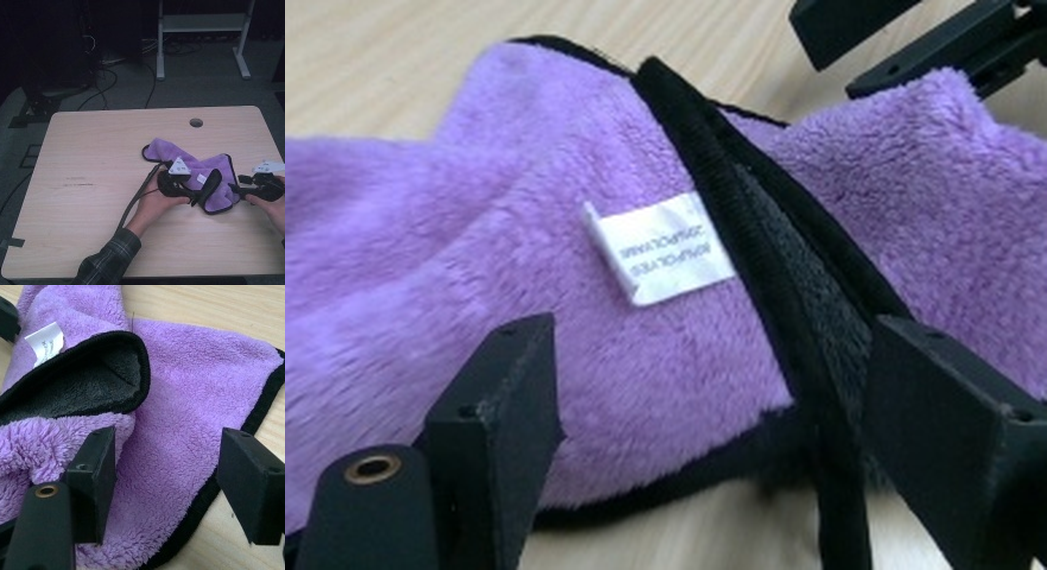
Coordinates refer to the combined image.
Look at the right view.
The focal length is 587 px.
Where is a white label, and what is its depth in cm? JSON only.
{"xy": [658, 247], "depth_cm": 12.9}
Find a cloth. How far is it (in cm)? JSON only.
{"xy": [361, 289], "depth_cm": 12.4}
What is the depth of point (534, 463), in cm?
8.4
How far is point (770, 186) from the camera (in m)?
0.145
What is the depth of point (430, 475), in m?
0.069
